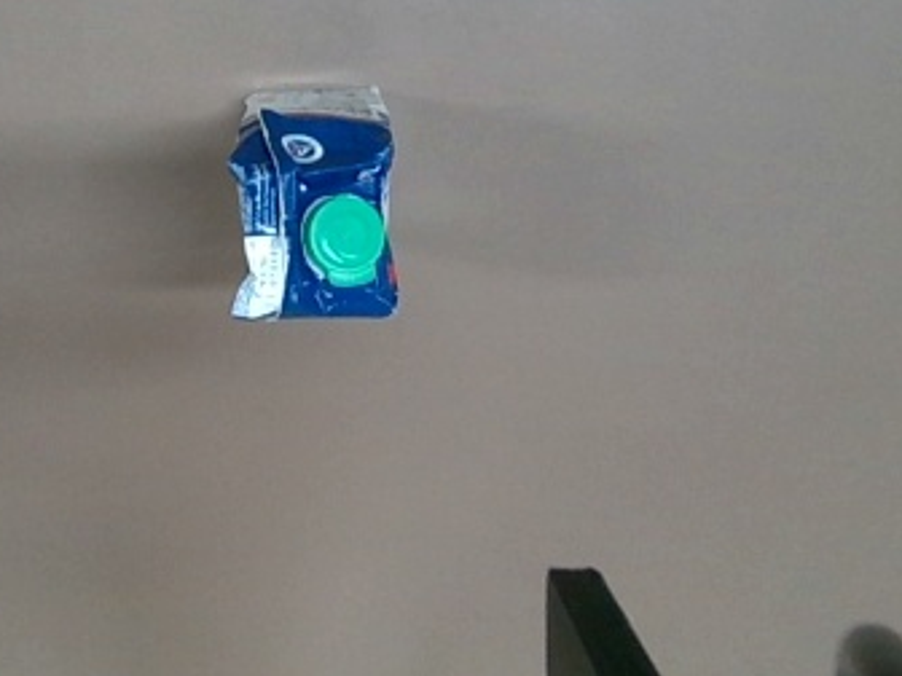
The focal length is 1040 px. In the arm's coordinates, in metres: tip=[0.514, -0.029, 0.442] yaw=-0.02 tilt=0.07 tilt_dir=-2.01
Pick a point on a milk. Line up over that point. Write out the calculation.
Milk: at (323, 237)
Going straight down, the gripper lands at: (294, 250)
Offset right in the image ≈ 0.011 m
Offset up in the image ≈ 0.005 m
Image right, in the arm's axes = (cos(yaw), sin(yaw)) = (cos(-0.02), sin(-0.02)) = (1.000, -0.020)
Image up, in the arm's axes = (-sin(yaw), cos(yaw)) = (0.020, 1.000)
Move = offset right × image right + offset up × image up = 0.011 × (1.000, -0.020) + 0.005 × (0.020, 1.000) = (0.011, 0.005) m
New position = tip + move = (0.514, -0.029) + (0.011, 0.005) = (0.525, -0.024) m
Length of the move = √(0.011² + 0.005²) = 0.012 m
Lined up before the move (within 0.02 m)? 0.012 < 0.02, so yes
